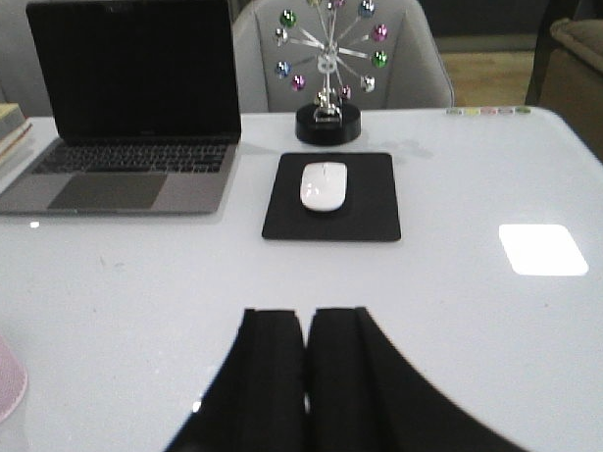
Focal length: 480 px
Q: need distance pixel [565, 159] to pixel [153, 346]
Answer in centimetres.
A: 58.7 centimetres.
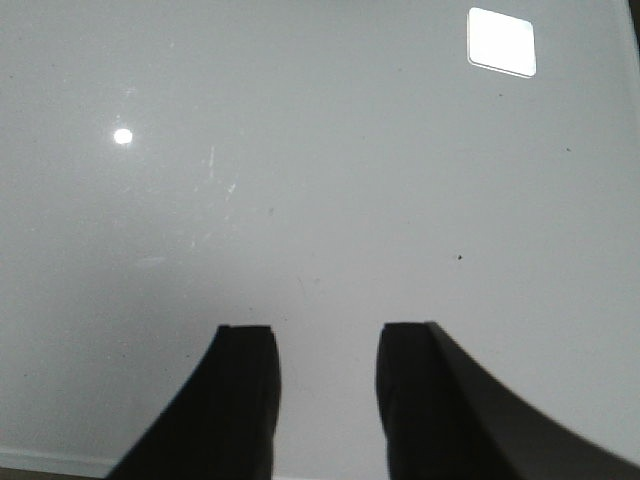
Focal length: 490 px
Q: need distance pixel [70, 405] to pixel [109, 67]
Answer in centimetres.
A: 24.8 centimetres.
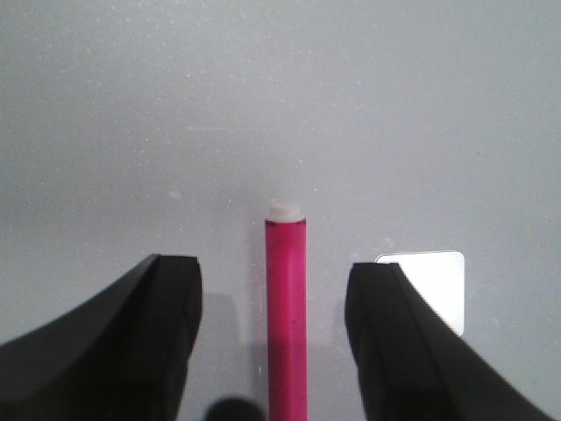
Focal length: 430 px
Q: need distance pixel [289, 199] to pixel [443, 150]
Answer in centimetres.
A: 6.5 centimetres.
